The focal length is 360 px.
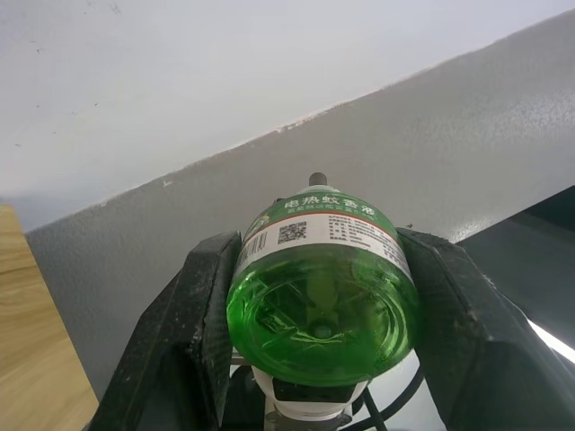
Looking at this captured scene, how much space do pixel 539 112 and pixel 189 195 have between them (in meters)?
0.609

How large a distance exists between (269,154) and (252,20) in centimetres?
26.9

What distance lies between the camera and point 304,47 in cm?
42.8

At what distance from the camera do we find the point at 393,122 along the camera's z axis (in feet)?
1.879

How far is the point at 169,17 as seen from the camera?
0.281 m

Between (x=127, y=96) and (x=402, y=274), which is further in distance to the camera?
(x=127, y=96)

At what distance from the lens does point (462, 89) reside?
569 millimetres

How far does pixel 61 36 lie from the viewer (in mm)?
250

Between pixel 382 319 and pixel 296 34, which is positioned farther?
pixel 296 34

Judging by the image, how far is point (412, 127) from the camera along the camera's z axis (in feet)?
1.893

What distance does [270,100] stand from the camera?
0.533 metres

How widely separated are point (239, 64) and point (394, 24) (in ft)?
0.723

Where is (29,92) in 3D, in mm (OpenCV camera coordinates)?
(-207, -99, 289)

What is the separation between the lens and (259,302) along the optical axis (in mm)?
76

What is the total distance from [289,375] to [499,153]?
0.649 meters

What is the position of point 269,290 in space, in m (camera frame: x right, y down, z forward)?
(-0.003, 0.016, 0.074)

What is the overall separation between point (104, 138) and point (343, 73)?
0.346 metres

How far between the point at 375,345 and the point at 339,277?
2.1cm

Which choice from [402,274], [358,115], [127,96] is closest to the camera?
[402,274]

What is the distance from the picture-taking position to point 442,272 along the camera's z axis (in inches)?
2.74

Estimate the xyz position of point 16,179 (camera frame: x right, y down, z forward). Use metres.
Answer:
(-0.311, -0.040, 0.414)

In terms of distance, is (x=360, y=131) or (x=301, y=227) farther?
(x=360, y=131)

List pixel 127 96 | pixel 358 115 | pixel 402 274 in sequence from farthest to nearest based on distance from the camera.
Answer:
pixel 358 115 → pixel 127 96 → pixel 402 274
